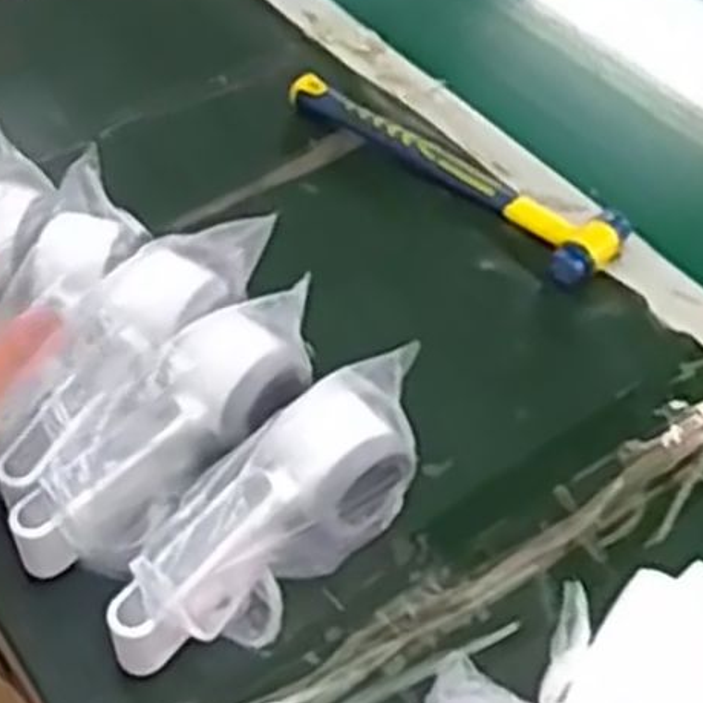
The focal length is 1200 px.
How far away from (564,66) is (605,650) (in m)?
1.620

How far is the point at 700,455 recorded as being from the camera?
62.7 cm

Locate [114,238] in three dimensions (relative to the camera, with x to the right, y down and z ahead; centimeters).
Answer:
(-12.9, -6.2, 64.4)

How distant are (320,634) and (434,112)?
16.21 inches

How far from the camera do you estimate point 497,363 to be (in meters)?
0.688

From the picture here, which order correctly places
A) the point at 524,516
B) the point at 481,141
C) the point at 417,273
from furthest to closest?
the point at 481,141 → the point at 417,273 → the point at 524,516

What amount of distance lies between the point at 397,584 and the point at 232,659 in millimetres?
87

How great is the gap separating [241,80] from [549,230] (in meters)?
0.242

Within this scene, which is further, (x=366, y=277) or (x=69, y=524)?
(x=366, y=277)

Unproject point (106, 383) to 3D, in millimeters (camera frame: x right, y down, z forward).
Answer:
(-122, 16, 591)

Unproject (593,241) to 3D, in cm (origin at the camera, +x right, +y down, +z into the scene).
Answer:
(14.2, -6.5, 71.8)

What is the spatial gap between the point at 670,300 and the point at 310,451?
0.267m

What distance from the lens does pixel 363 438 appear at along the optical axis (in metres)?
0.565

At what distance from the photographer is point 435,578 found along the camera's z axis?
581 mm

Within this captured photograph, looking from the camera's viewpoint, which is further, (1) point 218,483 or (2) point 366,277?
(2) point 366,277

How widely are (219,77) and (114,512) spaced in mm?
373

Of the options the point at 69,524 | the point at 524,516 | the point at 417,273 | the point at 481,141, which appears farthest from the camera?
the point at 481,141

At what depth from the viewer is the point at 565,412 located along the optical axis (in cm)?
65.9

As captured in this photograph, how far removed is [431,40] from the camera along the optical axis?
81.30 inches

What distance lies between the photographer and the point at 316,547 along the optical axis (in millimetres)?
563

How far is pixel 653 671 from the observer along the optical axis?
50.8cm

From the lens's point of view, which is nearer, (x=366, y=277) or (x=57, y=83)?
(x=366, y=277)

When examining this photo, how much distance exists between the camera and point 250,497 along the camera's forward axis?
1.801ft
